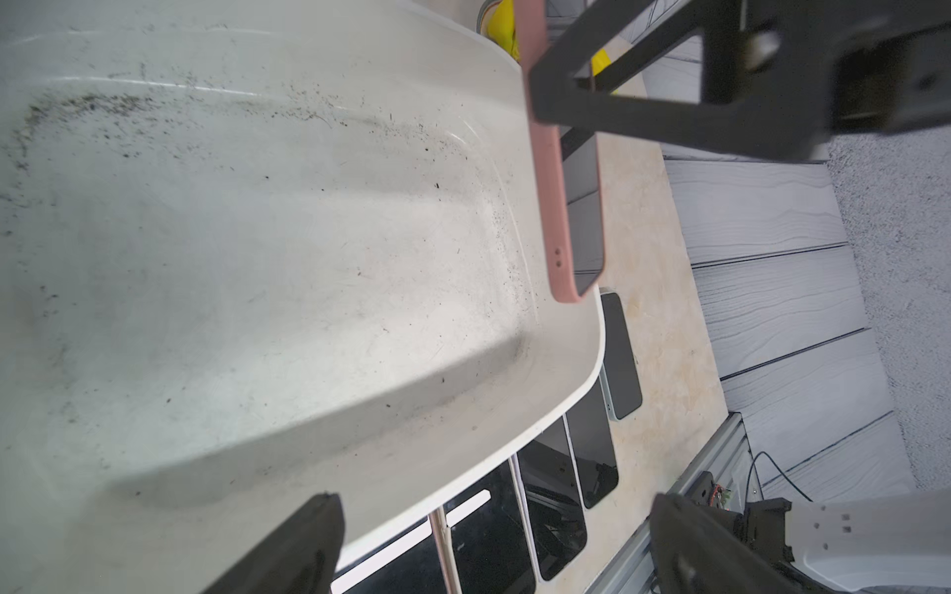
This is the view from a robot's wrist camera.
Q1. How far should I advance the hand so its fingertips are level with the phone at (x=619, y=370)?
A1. 28.1 cm.

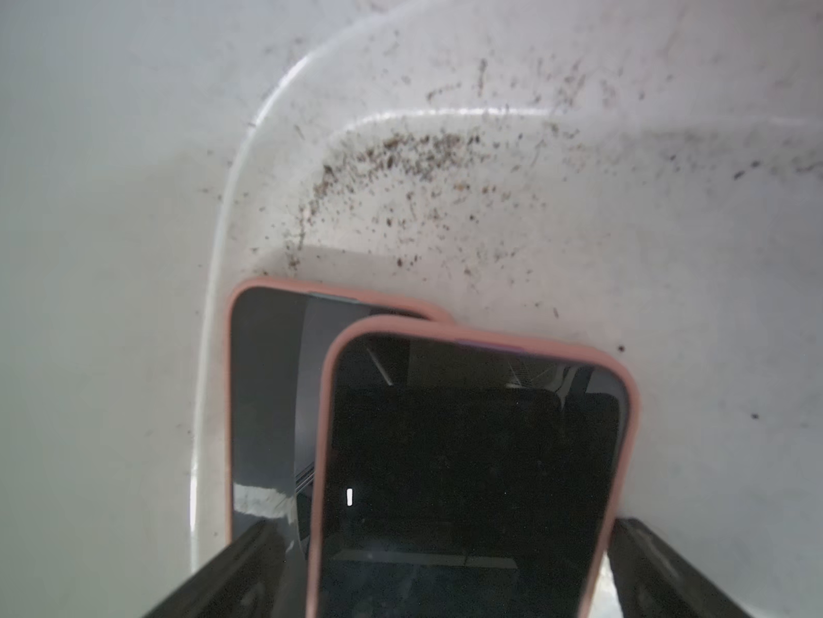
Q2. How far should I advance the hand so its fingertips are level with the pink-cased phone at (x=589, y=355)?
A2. 1.1 cm.

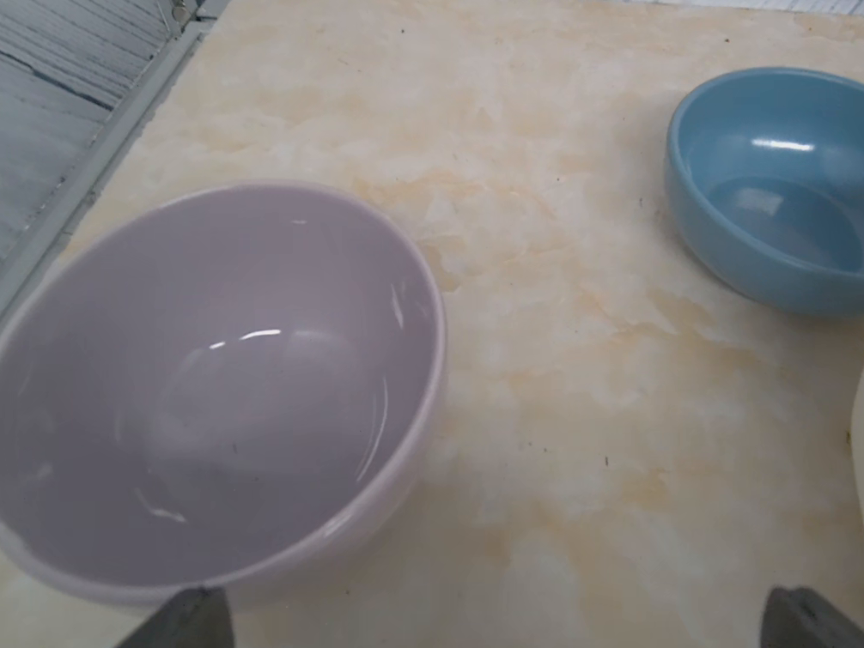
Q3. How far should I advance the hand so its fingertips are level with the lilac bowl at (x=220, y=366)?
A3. 10.0 cm.

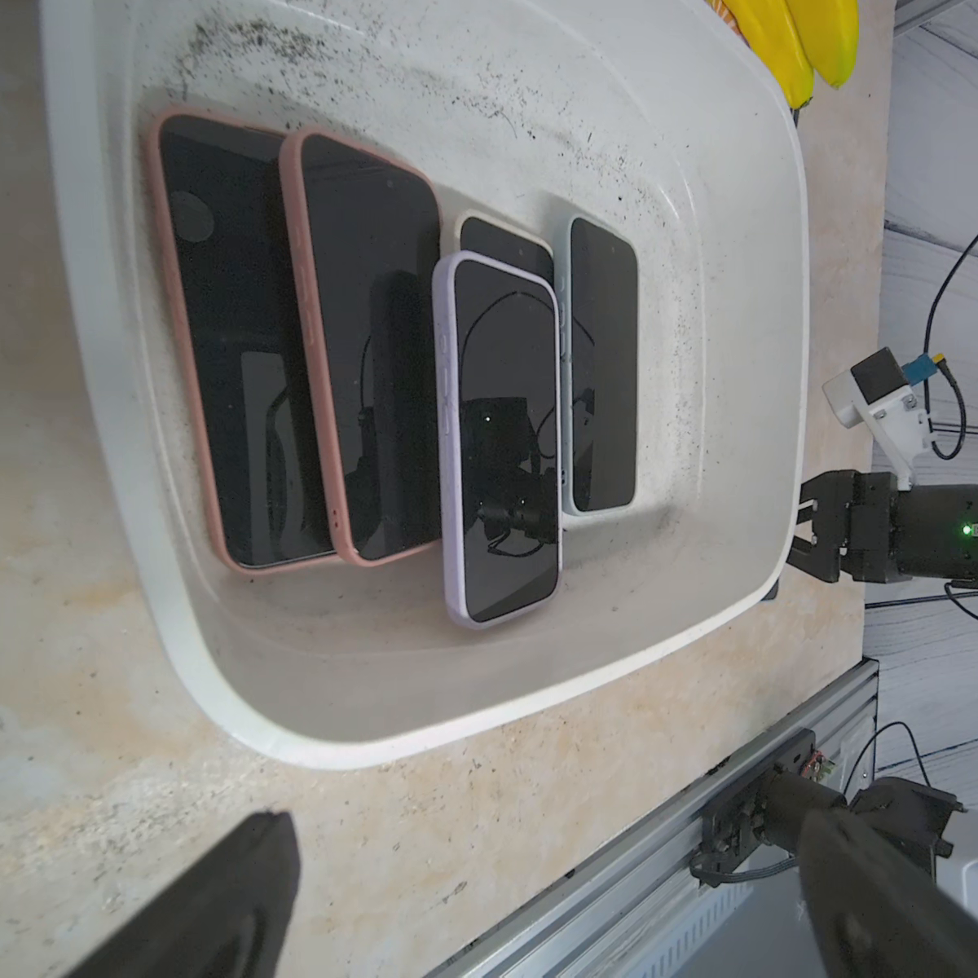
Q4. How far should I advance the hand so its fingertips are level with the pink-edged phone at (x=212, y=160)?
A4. 13.9 cm.

